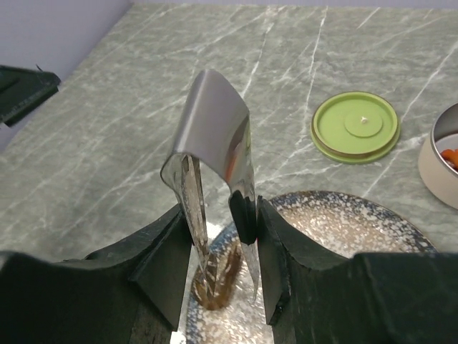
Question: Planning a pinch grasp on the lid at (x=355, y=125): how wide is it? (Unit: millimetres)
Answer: 109

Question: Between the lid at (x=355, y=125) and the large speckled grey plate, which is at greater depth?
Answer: lid

